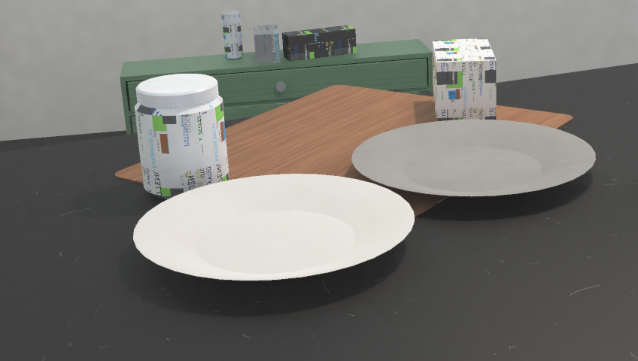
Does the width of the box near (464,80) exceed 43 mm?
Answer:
yes
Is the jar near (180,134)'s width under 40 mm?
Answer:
no
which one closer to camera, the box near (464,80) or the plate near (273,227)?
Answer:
the plate
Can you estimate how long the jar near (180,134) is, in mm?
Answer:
116 mm
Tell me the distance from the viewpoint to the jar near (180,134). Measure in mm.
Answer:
979 mm
